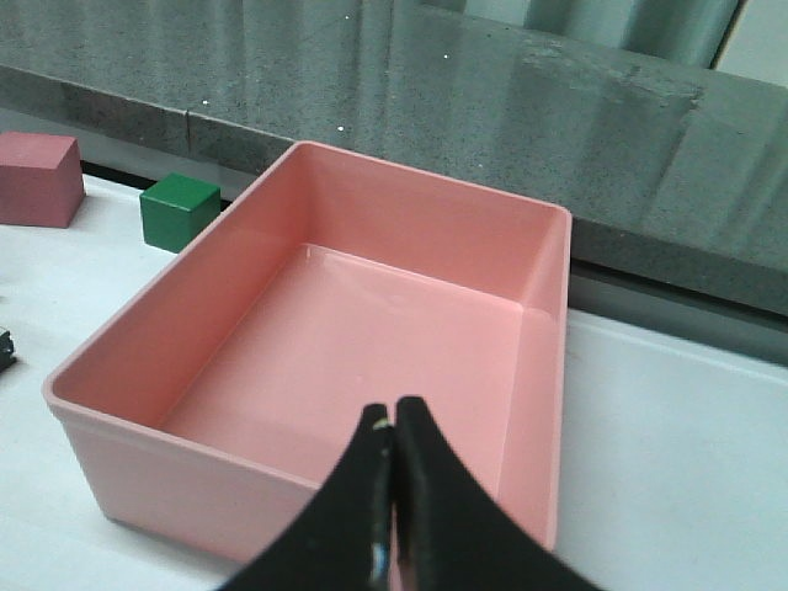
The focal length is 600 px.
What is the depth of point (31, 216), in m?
0.529
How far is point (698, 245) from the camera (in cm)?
49.8
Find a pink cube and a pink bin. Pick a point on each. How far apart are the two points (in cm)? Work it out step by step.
Pink cube: at (42, 190), depth: about 51.5 cm
Pink bin: at (360, 280), depth: about 53.6 cm
Gap in the image plane: about 27.7 cm
Depth gap = 53.6 - 51.5 = 2.1 cm
Total distance = sqrt(gap in the image plane^2 + depth gap^2) = sqrt(27.7^2 + 2.1^2) = 27.8 cm
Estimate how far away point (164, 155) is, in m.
0.578
